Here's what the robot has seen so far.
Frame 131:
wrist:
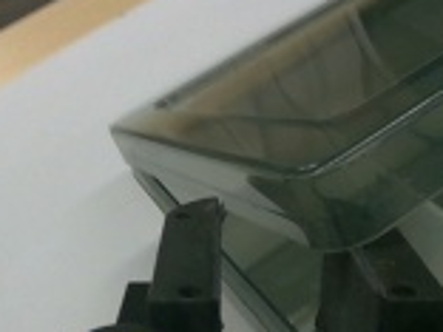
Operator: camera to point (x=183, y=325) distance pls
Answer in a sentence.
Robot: It's roughly 8cm from the lens.
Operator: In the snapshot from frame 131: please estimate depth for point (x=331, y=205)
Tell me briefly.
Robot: Estimated at 9cm.
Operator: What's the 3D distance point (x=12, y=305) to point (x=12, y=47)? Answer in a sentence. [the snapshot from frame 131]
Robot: It's about 22cm.
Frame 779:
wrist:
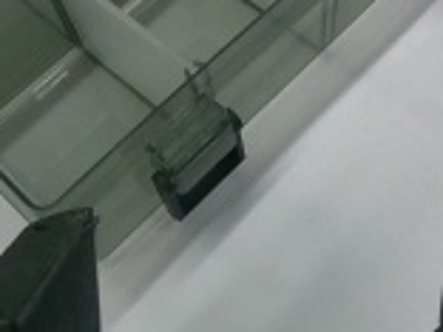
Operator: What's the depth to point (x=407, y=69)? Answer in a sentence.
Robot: It's about 19cm away.
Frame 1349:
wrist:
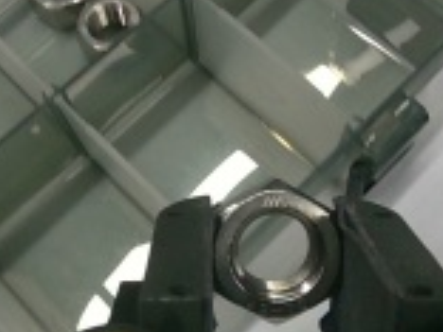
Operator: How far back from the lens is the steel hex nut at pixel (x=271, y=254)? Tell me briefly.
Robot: Somewhere near 19cm.
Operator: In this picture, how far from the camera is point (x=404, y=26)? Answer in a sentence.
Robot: It's about 19cm away.
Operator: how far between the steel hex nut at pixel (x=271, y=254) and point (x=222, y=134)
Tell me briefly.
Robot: Around 4cm, point to point.
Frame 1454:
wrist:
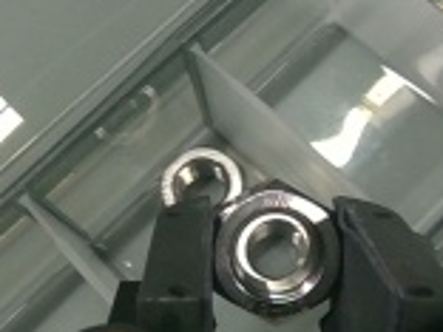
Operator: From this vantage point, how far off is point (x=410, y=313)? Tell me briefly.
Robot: 6cm or so.
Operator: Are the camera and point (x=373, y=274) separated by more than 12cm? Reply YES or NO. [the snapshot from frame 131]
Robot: NO
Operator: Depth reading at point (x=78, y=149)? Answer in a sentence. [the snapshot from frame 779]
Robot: Point (x=78, y=149) sits about 19cm away.
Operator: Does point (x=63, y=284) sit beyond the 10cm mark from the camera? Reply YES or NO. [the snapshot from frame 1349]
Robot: YES
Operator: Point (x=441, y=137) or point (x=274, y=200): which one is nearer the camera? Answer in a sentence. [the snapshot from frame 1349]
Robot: The nearer one is point (x=274, y=200).
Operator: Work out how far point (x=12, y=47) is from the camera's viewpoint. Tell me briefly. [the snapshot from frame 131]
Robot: Around 39cm.
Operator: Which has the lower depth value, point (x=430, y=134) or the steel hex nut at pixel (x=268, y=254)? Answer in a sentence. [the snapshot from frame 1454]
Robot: I'd say the steel hex nut at pixel (x=268, y=254).
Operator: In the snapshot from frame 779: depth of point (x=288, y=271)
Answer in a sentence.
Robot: I'd say 16cm.
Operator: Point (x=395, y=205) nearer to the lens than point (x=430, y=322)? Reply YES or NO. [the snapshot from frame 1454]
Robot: NO
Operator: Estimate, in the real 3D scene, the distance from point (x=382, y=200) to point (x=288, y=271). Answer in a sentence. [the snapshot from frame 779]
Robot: That's roughly 3cm.
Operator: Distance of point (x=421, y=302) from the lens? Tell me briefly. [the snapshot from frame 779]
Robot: Looks like 16cm.
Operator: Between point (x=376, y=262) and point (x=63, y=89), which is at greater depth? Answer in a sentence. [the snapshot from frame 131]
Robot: Point (x=63, y=89) is the more distant one.
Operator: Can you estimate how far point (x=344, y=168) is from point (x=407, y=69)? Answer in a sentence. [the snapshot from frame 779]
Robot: The distance is about 4cm.
